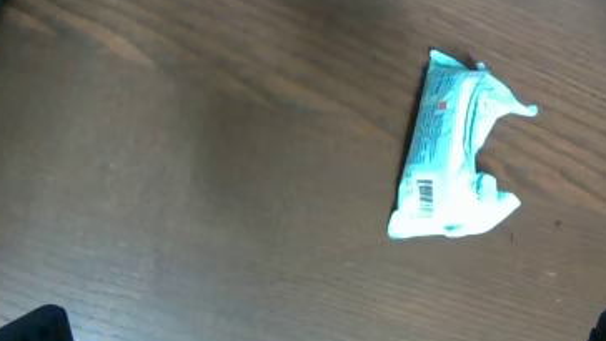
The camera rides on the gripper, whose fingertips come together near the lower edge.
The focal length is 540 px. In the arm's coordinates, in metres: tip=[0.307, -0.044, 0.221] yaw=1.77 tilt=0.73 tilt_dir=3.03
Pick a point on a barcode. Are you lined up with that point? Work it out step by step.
Barcode: at (425, 185)
Spot straight below the gripper: (216, 292)
Error right in the image ≈ 0.122 m
Error up in the image ≈ 0.066 m
Image right, in the arm's axes = (cos(yaw), sin(yaw)) = (cos(1.77), sin(1.77)) = (-0.198, 0.980)
Image up, in the arm's axes = (-sin(yaw), cos(yaw)) = (-0.980, -0.198)
Move = error right · image right + error up · image up = 0.122 · (-0.198, 0.980) + 0.066 · (-0.980, -0.198) = (-0.089, 0.106) m
Target = tip + move = (0.307, -0.044) + (-0.089, 0.106) = (0.218, 0.062) m
Distance to move = √((-0.089)² + 0.106²) = 0.138 m
Lined up (within 0.02 m)? 0.138 ≥ 0.02, so no
